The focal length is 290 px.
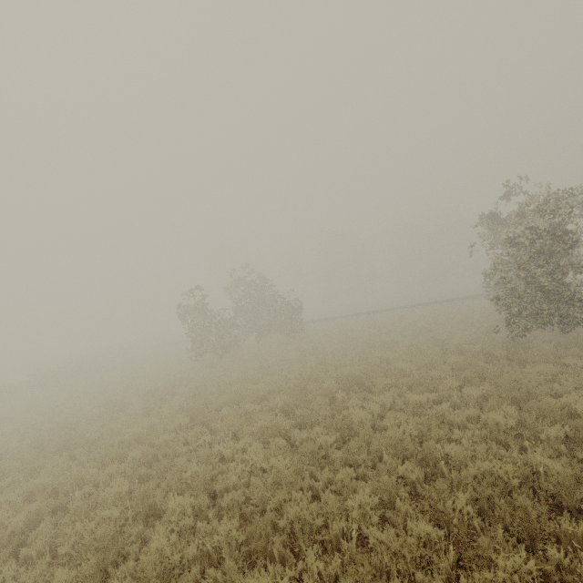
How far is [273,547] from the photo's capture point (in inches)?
174

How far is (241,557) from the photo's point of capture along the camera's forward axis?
15.5 ft

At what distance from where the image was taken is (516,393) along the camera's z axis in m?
7.76

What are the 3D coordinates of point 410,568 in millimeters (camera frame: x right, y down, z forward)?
(1564, 3648, 3834)

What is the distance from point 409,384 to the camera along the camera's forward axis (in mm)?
10164

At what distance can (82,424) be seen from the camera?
40.6ft

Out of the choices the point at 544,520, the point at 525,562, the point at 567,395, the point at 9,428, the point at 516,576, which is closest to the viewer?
the point at 516,576

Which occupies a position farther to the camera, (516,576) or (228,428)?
(228,428)

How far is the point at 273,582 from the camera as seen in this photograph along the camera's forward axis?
155 inches

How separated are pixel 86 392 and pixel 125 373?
6.04 m

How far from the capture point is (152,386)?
52.5 ft

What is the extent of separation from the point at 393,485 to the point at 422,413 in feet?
11.0

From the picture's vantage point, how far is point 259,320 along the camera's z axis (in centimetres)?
2538

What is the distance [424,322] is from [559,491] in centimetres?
1788

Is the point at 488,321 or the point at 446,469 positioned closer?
the point at 446,469

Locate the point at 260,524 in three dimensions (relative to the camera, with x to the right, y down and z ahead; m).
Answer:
(-0.47, 3.61, 4.53)

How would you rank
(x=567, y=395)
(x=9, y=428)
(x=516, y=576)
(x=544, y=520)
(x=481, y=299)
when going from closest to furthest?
(x=516, y=576)
(x=544, y=520)
(x=567, y=395)
(x=9, y=428)
(x=481, y=299)

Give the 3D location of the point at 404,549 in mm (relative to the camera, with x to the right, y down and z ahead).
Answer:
(1477, 3390, 3826)

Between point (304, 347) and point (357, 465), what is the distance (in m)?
13.9

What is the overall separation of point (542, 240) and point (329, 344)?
12.5m

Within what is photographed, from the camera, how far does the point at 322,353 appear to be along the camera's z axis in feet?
57.4

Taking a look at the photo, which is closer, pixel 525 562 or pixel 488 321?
pixel 525 562

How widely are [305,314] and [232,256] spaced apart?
2175cm
